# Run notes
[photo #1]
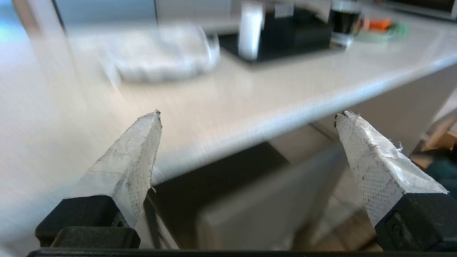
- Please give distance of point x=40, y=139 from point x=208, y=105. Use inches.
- 8.0 inches
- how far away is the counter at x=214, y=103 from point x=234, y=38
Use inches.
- 12.9 inches
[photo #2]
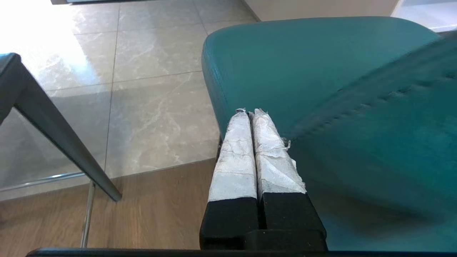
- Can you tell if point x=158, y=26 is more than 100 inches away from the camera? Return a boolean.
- false
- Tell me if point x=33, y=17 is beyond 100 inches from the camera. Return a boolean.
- false
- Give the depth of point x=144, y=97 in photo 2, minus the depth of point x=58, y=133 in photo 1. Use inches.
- 35.6 inches
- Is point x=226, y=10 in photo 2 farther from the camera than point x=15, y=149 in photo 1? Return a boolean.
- true
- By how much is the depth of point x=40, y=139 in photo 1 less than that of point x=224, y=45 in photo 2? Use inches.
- 3.9 inches
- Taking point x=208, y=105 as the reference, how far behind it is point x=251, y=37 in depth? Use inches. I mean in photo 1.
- 8.0 inches
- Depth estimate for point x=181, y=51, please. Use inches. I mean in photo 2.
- 56.8 inches
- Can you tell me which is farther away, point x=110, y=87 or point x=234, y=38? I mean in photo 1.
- point x=234, y=38
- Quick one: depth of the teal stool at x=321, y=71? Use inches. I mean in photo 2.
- 12.5 inches
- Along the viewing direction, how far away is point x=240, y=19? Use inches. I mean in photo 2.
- 67.9 inches
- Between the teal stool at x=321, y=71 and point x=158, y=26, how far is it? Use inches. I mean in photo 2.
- 63.2 inches
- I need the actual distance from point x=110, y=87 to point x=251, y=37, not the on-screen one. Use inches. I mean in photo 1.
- 13.1 inches
